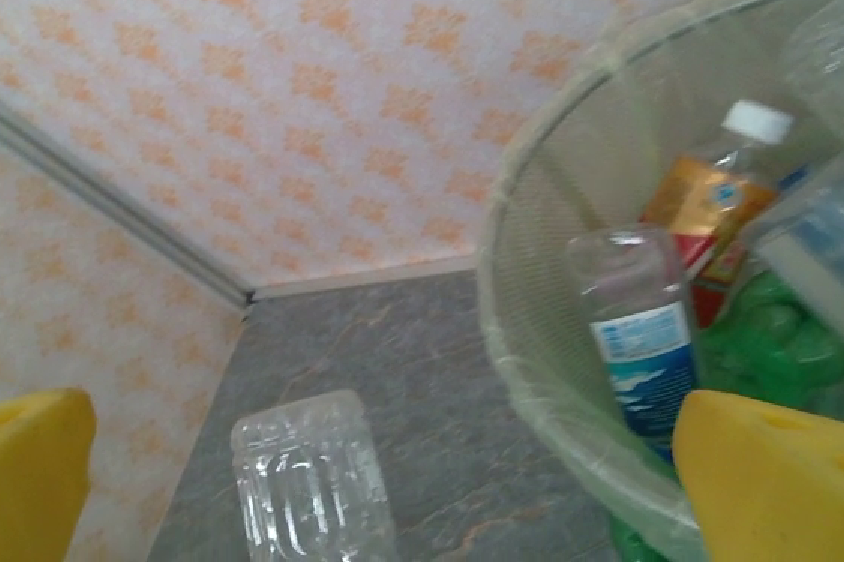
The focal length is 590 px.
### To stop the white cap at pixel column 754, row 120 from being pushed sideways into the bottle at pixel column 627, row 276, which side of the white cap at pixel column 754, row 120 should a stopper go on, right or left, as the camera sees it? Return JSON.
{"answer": "left"}

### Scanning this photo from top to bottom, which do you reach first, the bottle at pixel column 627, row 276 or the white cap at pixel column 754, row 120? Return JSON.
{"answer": "the white cap"}

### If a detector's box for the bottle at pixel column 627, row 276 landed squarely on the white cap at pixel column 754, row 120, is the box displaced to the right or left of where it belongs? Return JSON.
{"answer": "right"}

